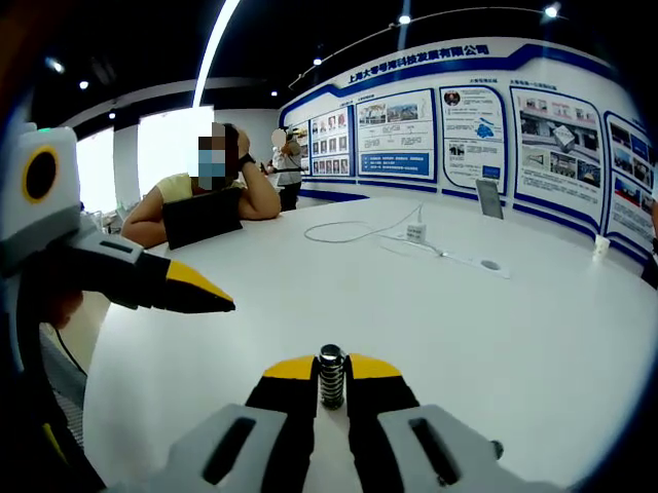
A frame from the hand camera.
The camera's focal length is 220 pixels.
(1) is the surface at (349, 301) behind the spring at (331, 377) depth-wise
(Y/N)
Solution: Y.
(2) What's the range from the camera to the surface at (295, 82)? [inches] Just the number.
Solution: 120.7
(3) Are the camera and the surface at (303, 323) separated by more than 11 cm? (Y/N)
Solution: Y.
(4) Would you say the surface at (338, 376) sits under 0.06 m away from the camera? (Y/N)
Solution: N.
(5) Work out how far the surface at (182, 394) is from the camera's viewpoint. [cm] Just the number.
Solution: 11.4
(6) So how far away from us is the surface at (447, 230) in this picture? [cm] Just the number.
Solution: 52.5
